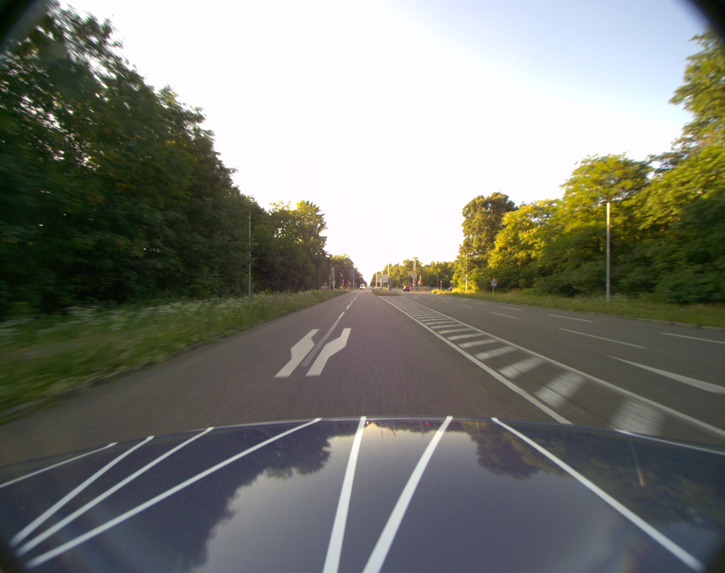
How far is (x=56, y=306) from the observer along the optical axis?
9913 millimetres

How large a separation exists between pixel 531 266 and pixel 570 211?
2330cm

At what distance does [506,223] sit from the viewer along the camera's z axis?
51.8 metres

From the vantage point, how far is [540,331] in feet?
30.9

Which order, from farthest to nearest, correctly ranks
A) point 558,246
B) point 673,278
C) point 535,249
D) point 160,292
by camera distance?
1. point 535,249
2. point 558,246
3. point 673,278
4. point 160,292

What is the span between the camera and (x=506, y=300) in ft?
90.6

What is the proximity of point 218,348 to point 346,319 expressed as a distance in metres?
6.52

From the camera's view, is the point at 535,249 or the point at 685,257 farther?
the point at 535,249

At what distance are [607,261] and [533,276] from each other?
1890 centimetres

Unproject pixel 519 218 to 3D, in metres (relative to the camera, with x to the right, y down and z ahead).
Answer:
(26.87, -12.18, 44.03)

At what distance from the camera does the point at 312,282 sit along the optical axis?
44911 millimetres

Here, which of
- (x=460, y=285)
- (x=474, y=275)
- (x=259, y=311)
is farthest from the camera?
(x=460, y=285)

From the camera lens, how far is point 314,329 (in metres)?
9.97

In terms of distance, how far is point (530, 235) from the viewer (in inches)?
1670

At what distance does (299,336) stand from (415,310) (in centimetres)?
929

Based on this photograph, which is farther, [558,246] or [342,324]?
[558,246]

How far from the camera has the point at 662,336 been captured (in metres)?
9.07

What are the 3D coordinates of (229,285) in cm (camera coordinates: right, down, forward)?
(-1110, -30, 2099)

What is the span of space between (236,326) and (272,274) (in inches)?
837

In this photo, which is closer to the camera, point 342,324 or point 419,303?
point 342,324

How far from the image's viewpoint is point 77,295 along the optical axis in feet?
33.6

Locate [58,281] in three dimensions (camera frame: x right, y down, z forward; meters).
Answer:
(-11.83, -0.29, 9.86)

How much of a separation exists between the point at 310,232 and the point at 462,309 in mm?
36869
